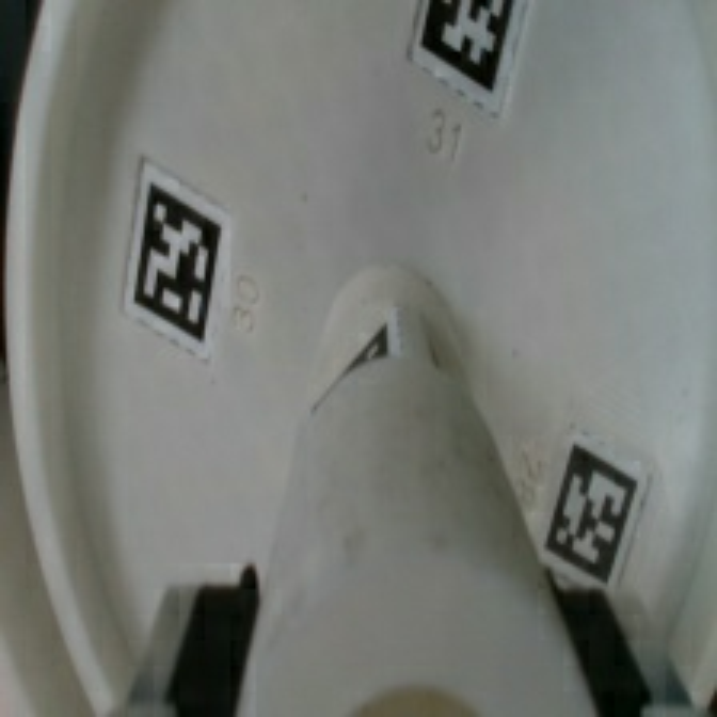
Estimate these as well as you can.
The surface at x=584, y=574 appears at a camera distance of 15.1 centimeters.
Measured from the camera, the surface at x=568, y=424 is 14.4 centimeters away.
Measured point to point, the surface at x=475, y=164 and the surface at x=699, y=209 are 5.9 centimeters apart.
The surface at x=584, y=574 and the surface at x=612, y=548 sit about 0.9 centimeters from each other.
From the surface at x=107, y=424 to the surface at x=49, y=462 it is 1.5 centimeters.
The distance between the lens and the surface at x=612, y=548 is 14.9 centimeters.
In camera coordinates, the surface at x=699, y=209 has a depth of 13.3 centimeters.
